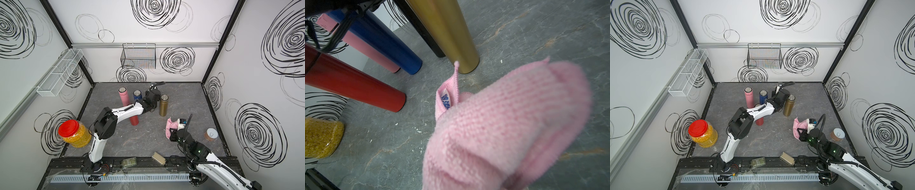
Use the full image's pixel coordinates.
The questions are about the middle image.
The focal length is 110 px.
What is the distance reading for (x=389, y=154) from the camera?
28.4 centimetres

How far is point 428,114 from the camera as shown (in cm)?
27.3

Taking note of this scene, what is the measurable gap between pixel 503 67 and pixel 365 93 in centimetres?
31.7

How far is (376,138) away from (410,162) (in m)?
0.18

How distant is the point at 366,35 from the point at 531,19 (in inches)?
14.66

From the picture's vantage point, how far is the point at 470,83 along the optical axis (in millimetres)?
247

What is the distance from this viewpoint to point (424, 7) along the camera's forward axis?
14.0 centimetres

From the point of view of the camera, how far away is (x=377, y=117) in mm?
377

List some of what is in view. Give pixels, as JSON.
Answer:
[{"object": "cloth", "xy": [511, 123]}, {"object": "black thermos", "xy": [424, 30]}]

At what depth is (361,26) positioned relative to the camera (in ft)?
0.76

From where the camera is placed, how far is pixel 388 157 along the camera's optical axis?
0.28 metres

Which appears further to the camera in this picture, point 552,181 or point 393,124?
point 393,124

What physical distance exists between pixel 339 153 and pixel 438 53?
52.1 cm

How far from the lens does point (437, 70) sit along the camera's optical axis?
319mm

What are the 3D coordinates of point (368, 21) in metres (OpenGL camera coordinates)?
(-0.190, 0.151, -0.236)

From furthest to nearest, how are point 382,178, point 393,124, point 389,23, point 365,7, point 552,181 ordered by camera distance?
point 389,23 > point 393,124 > point 382,178 > point 365,7 > point 552,181

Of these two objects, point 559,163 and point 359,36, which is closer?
point 559,163

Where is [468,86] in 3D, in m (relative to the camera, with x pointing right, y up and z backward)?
(0.034, 0.017, -0.246)
